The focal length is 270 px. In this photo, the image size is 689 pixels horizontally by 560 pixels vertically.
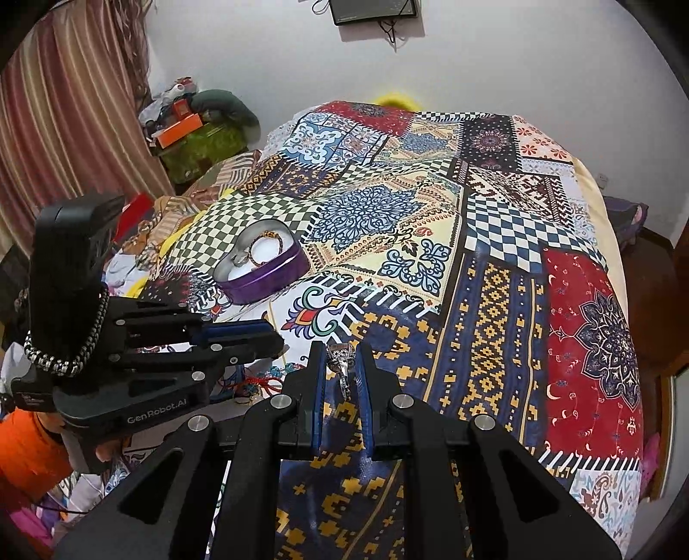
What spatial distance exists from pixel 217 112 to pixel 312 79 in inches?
24.10

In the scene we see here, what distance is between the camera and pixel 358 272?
0.697 feet

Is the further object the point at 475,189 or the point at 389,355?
the point at 475,189

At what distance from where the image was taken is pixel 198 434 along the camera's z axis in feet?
0.198

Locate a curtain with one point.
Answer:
(86, 108)

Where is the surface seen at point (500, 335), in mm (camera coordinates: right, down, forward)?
(123, 37, 168)

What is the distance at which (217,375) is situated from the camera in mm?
131

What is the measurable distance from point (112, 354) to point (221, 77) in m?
1.928

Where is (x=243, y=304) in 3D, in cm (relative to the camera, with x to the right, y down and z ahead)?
(-9.5, 2.0, 26.4)

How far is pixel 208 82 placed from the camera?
50.71 inches

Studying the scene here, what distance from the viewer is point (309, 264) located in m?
0.270

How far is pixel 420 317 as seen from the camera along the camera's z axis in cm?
18.3

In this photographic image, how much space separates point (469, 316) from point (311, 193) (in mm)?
337

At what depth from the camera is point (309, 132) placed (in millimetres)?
536

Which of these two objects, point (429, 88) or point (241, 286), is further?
point (429, 88)

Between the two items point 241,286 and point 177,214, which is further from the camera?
point 177,214

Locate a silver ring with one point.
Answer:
[340, 364]

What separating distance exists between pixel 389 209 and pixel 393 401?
24.9 cm

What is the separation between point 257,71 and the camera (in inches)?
46.05
